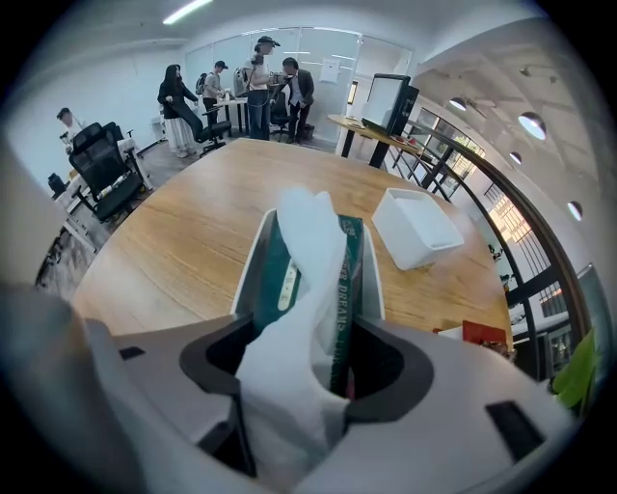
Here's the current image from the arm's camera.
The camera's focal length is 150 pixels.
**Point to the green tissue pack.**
(351, 254)

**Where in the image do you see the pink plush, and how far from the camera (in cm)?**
No pink plush in view, so I can't say.

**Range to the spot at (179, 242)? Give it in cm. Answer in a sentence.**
In camera coordinates, the spot at (179, 242) has a depth of 18 centimeters.

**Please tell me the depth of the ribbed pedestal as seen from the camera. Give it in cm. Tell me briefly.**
No ribbed pedestal in view, so I can't say.

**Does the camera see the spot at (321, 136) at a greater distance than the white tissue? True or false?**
True

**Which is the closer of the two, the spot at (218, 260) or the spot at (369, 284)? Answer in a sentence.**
In this photo, of the spot at (218, 260) and the spot at (369, 284), the one closer to the camera is the spot at (369, 284).

